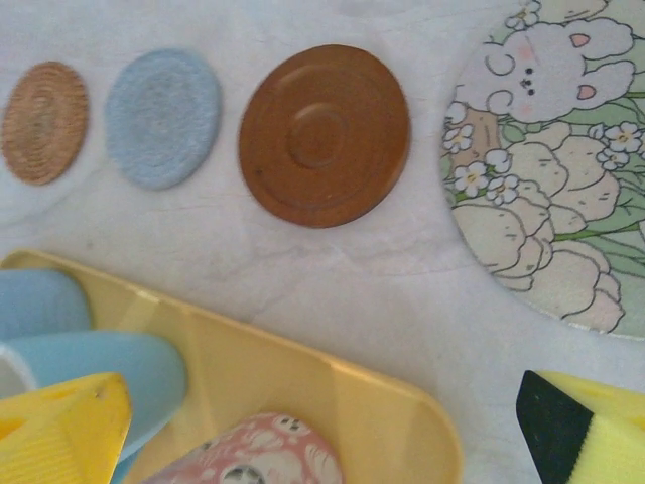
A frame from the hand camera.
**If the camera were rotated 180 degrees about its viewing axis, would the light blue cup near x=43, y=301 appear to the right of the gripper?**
Yes

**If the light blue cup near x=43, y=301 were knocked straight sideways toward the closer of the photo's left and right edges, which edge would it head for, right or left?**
Left

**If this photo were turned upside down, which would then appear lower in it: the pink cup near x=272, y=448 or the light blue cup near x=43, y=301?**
The light blue cup

